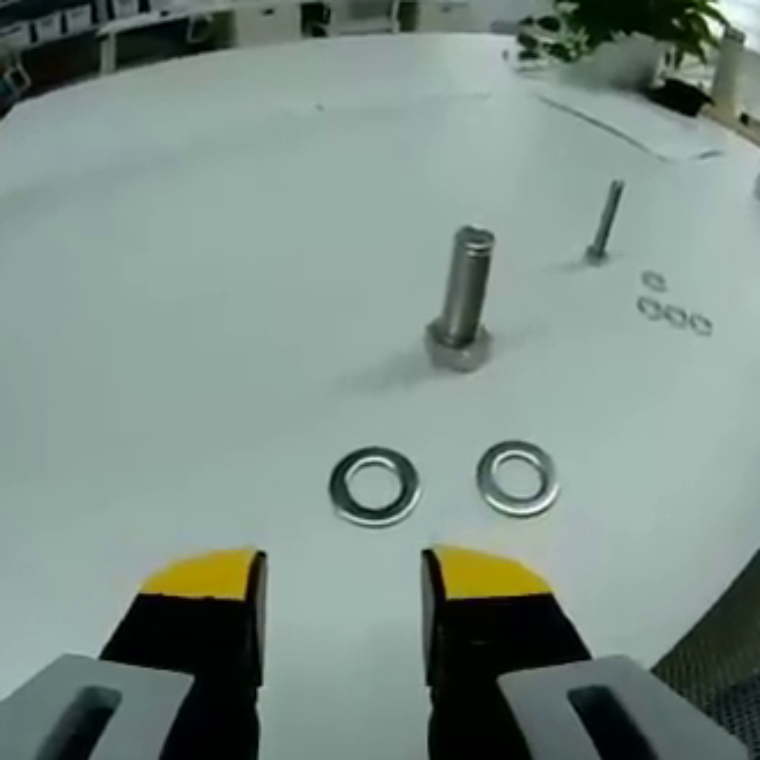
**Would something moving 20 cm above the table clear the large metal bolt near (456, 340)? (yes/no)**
yes

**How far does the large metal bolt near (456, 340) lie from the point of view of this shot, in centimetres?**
22.7 cm or so.

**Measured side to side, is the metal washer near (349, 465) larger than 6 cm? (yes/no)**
no

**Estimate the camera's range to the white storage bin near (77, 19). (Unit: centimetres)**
Depth: 365.6 cm.

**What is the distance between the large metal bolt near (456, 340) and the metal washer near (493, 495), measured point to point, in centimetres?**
Just about 7.6 cm.

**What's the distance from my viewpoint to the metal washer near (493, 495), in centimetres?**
It's 18.3 cm away.

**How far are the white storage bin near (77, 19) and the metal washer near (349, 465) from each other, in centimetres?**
Straight line: 540.8 cm.

